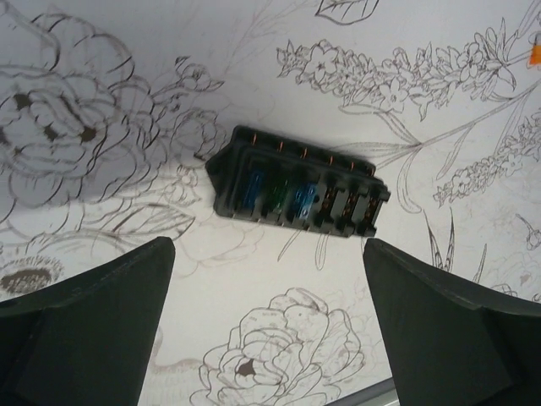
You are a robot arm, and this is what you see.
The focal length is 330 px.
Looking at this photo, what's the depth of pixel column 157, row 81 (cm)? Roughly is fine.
16 cm
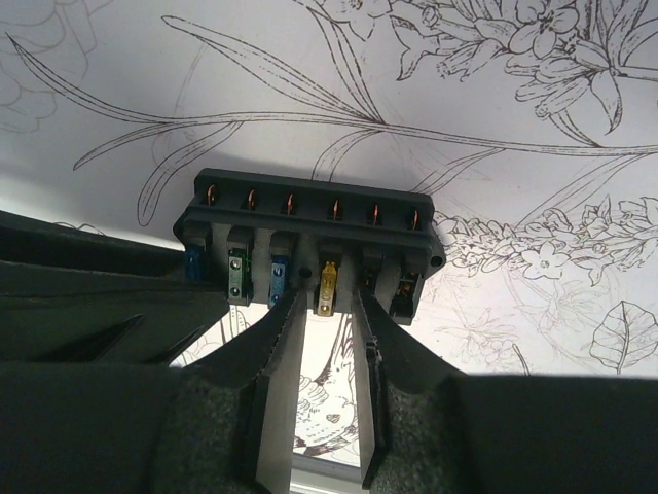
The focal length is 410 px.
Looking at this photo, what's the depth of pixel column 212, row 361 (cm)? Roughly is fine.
8 cm
